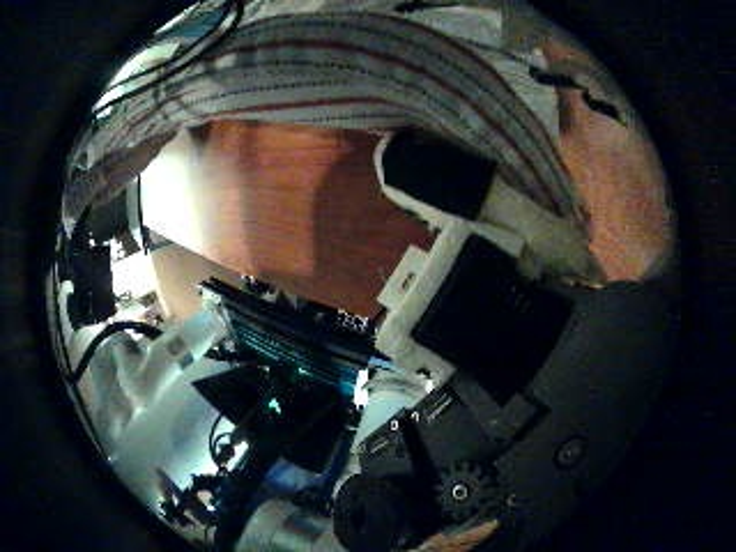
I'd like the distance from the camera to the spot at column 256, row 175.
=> 5.2 in
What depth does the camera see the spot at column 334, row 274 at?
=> 5.7 in
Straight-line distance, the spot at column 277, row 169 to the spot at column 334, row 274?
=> 4.1 in
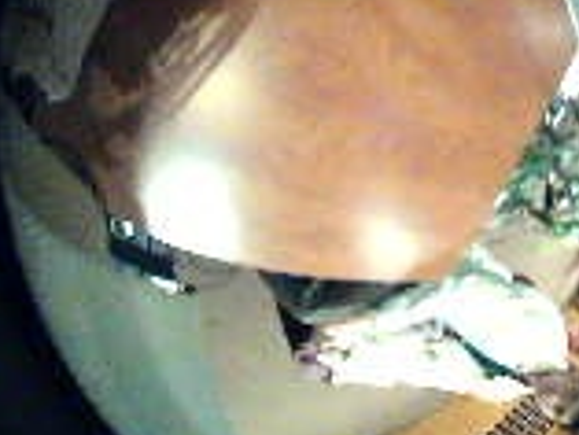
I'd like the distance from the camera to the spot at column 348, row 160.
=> 12.9 in
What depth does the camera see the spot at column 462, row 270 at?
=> 29.4 in
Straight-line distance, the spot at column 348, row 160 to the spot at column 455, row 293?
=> 23.9 in
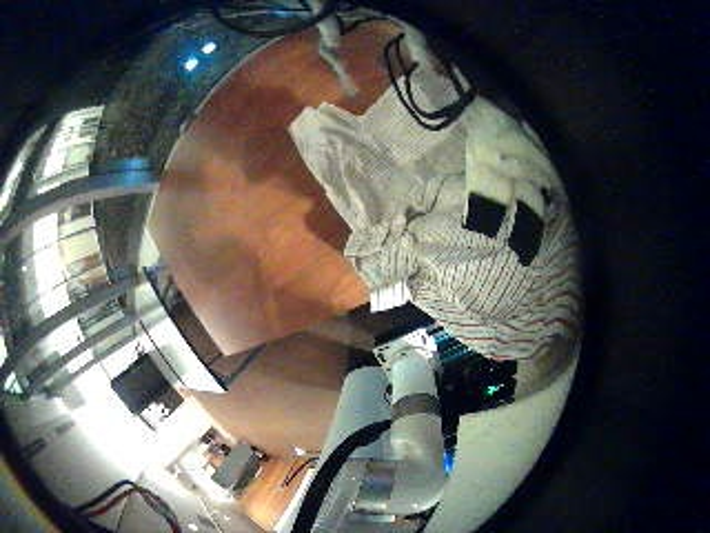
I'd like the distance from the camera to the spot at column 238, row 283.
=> 15.5 in
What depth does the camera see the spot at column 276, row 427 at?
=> 96.6 in
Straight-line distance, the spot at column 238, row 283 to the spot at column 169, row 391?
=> 253.8 in
